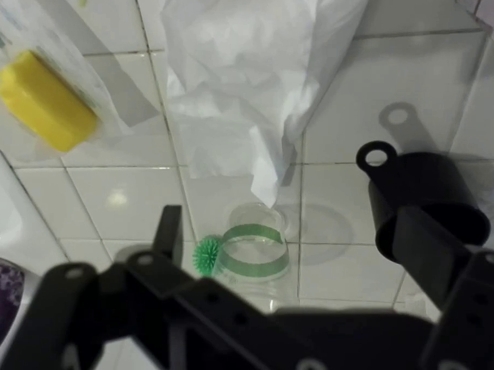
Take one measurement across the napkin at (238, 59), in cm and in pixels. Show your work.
Physical span: about 12.2 cm
Endpoints: (164, 30), (323, 92)
Span in pixels = sqrt((323 - 164)^2 + (92 - 30)^2) = 171 px
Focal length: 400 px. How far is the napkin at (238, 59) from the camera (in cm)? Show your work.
Distance from the camera = focal length * physical span / span in pixels = 400 * 12.2 / 171 = 28.5 cm
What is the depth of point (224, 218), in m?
0.41
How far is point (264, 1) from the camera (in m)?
0.24
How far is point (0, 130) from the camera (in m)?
0.31
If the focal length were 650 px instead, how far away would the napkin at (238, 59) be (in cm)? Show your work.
Distance from the camera = focal length * physical span / span in pixels = 650 * 12.2 / 171 = 46.4 cm
